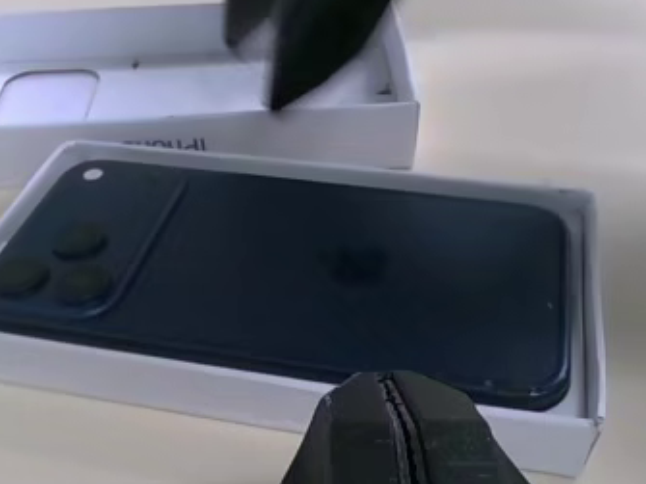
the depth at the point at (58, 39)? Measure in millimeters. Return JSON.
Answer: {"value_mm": 331}
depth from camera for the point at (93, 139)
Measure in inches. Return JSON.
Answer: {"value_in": 9.9}
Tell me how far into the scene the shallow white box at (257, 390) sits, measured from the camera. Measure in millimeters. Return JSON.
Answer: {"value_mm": 172}
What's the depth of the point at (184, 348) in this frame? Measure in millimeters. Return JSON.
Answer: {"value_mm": 174}
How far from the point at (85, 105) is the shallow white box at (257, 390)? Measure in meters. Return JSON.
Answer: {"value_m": 0.188}
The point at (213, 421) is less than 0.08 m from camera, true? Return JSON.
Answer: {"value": false}
